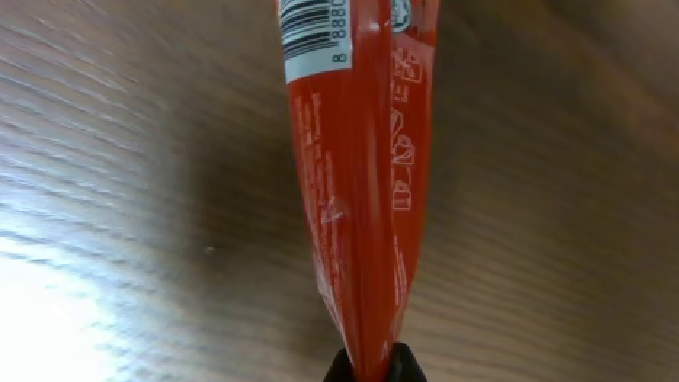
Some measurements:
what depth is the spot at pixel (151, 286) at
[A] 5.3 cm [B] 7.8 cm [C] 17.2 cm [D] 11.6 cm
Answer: D
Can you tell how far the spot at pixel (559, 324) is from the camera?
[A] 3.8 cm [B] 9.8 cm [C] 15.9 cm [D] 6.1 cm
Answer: C
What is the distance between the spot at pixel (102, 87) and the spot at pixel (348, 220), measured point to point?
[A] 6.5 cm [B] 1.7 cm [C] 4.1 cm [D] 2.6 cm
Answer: A
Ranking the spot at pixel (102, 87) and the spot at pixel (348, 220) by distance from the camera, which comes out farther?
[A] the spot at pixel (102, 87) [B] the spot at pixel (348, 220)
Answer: A
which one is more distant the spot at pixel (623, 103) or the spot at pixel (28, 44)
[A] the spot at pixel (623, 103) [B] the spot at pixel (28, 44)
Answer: A
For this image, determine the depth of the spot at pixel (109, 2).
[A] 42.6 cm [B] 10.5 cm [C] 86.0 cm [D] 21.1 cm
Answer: B
